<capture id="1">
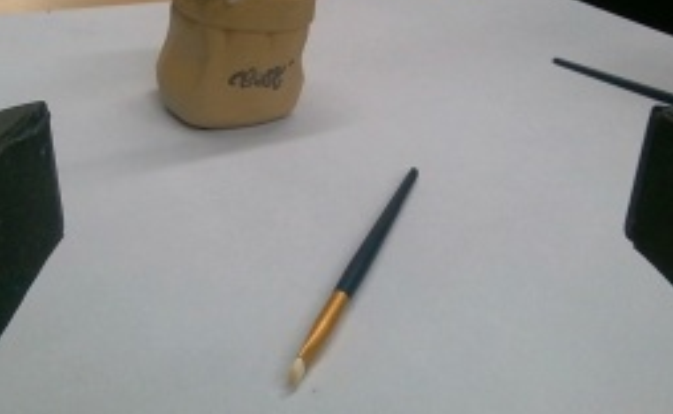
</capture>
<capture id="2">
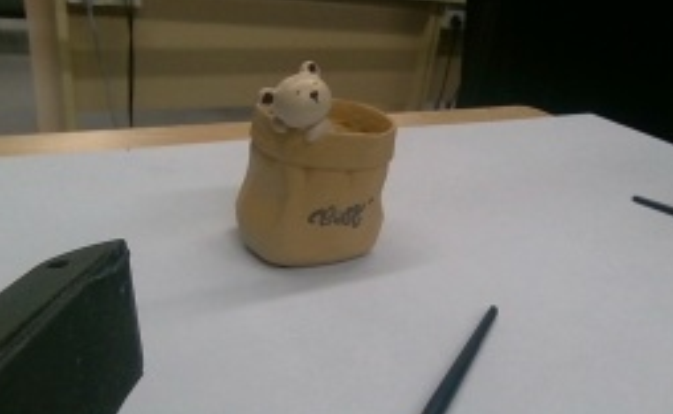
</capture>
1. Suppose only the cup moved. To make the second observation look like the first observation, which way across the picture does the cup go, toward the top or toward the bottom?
toward the top
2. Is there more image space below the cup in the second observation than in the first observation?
no
